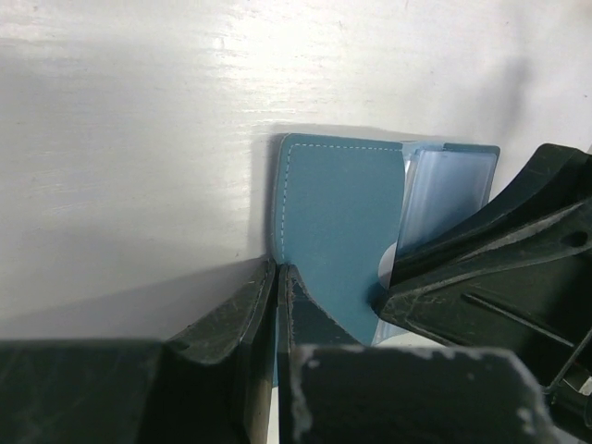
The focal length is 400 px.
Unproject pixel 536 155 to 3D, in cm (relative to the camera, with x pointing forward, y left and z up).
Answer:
(20.4, -12.2, 3.4)

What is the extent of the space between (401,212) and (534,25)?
0.530ft

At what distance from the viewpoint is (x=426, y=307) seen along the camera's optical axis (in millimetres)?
172

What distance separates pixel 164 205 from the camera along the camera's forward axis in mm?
122

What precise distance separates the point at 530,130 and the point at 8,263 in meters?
0.300

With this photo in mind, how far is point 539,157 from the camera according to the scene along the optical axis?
0.662 ft

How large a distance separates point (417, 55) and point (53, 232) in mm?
161

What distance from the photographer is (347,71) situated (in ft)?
0.513

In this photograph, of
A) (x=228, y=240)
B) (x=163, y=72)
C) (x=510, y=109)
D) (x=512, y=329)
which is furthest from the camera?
(x=510, y=109)

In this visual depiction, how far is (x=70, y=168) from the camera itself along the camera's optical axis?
0.103m

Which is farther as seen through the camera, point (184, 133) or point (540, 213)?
point (540, 213)

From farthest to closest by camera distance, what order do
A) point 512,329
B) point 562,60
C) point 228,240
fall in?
point 562,60 > point 512,329 > point 228,240

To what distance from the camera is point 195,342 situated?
0.075 metres

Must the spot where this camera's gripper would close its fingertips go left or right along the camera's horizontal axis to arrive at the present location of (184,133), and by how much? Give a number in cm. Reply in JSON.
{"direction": "left", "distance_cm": 2.7}

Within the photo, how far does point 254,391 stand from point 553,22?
29.7cm

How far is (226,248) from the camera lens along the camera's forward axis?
14.0 cm

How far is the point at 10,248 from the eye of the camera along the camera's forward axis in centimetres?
9.9

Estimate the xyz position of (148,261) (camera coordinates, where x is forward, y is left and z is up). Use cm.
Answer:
(12.3, 4.5, -1.2)

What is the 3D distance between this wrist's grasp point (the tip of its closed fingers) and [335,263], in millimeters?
25

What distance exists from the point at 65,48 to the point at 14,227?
0.150 ft

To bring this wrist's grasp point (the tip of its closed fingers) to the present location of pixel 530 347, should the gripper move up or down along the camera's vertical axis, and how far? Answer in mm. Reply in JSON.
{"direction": "down", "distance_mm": 35}

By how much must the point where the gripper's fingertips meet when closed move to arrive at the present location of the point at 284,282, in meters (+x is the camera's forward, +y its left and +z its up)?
(-0.029, -0.003, 0.000)

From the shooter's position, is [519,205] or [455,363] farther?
[519,205]

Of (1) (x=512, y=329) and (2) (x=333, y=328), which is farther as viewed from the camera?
(1) (x=512, y=329)

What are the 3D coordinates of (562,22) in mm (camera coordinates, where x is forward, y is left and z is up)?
(267, -177, 133)

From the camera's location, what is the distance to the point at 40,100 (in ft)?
0.314
